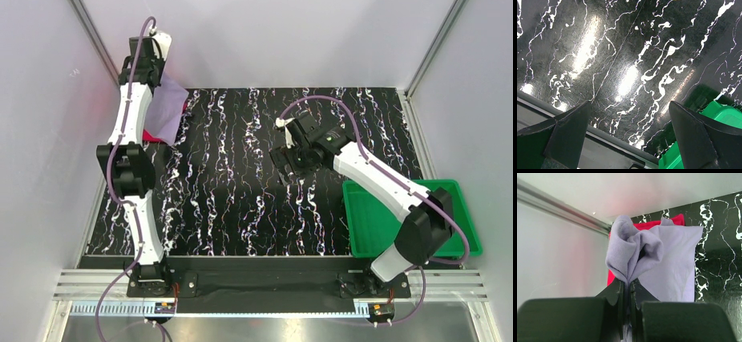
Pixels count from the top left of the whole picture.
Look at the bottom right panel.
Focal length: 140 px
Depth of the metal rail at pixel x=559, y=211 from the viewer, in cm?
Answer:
about 31.6 cm
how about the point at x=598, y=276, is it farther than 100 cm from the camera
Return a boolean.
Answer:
false
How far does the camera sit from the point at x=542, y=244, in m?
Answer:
about 0.289 m
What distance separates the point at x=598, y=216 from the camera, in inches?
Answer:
about 16.0 in
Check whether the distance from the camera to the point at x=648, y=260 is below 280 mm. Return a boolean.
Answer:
true
